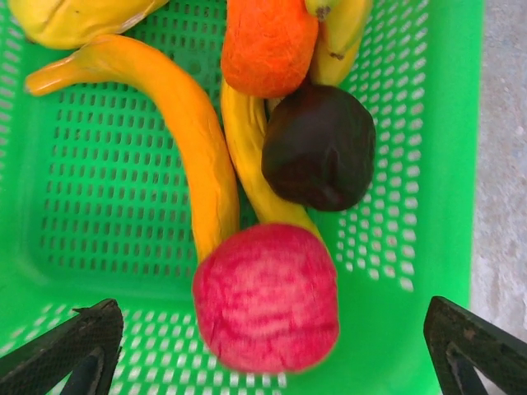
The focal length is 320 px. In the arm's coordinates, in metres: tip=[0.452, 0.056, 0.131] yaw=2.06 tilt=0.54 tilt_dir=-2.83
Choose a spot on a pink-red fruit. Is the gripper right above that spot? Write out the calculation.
Pink-red fruit: at (265, 297)
Where the gripper would land: (265, 293)
Gap right in the picture ≈ 0.000 m
Gap up in the picture ≈ -0.001 m
Picture right, in the arm's axes = (cos(yaw), sin(yaw)) = (cos(2.06), sin(2.06)) = (-0.470, 0.883)
Picture up, in the arm's axes = (-sin(yaw), cos(yaw)) = (-0.883, -0.470)
Move = gap right * picture right + gap up * picture up = 0.000 * (-0.470, 0.883) + (-0.001) * (-0.883, -0.470) = (0.001, 0.000) m
Goal = tip + move = (0.452, 0.056) + (0.001, 0.000) = (0.453, 0.056) m
Distance to move = sqrt(0.001^2 + 0.000^2) = 0.001 m
Lined up (within 0.02 m)? 0.001 < 0.02, so yes
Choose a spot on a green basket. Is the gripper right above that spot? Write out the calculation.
Green basket: at (107, 206)
Where the gripper would land: (265, 293)
Gap right in the picture ≈ -0.094 m
Gap up in the picture ≈ 0.039 m
Picture right, in the arm's axes = (cos(yaw), sin(yaw)) = (cos(2.06), sin(2.06)) = (-0.470, 0.883)
Picture up, in the arm's axes = (-sin(yaw), cos(yaw)) = (-0.883, -0.470)
Move = gap right * picture right + gap up * picture up = -0.094 * (-0.470, 0.883) + 0.039 * (-0.883, -0.470) = (0.010, -0.101) m
Goal = tip + move = (0.452, 0.056) + (0.010, -0.101) = (0.462, -0.045) m
Distance to move = sqrt(0.010^2 + (-0.101)^2) = 0.101 m
Lined up (within 0.02 m)? 0.101 >= 0.02, so no
